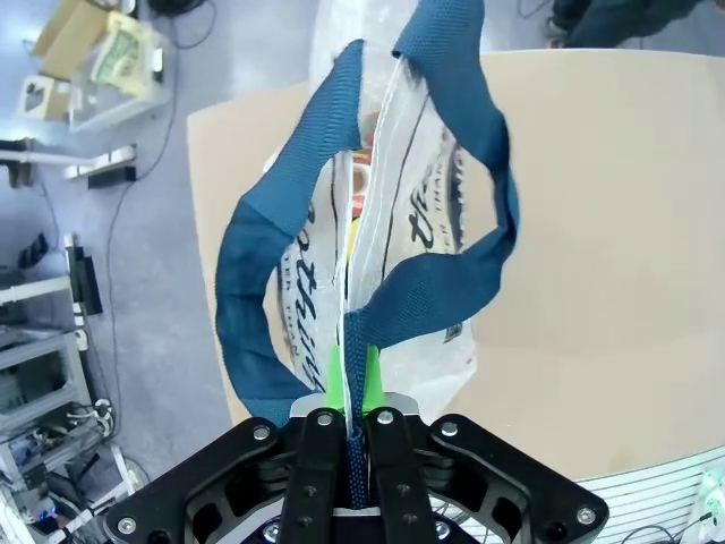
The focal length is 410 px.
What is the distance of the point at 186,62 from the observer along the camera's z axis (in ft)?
4.883

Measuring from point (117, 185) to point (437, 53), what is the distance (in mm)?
1965

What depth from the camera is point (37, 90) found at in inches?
54.97

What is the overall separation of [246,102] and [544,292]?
1.541ft

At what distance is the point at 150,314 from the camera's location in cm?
172.1

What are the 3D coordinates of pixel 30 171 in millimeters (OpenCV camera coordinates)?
(-1994, -635, 1827)

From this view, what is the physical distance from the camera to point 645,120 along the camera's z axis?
0.408 meters

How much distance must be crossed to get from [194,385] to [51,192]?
137.9 cm

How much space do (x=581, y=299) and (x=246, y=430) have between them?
472 millimetres

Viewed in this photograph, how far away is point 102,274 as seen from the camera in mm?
1771

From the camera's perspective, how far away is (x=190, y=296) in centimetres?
164.6

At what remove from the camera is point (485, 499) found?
0.093 m

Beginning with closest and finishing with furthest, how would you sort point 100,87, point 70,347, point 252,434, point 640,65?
point 252,434 < point 640,65 < point 100,87 < point 70,347

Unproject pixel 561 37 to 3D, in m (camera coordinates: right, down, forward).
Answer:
(0.680, -0.815, 1.114)

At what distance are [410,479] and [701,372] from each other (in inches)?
23.36

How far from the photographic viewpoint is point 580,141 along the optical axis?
0.435 meters

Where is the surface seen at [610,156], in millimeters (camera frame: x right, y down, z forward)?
(307, -149, 429)

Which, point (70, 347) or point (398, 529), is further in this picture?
point (70, 347)

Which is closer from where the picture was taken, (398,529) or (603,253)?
(398,529)

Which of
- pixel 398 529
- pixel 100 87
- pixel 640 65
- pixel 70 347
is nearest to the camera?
pixel 398 529

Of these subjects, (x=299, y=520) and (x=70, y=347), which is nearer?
(x=299, y=520)

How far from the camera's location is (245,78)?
4.747 ft

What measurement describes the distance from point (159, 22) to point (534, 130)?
72.86 inches
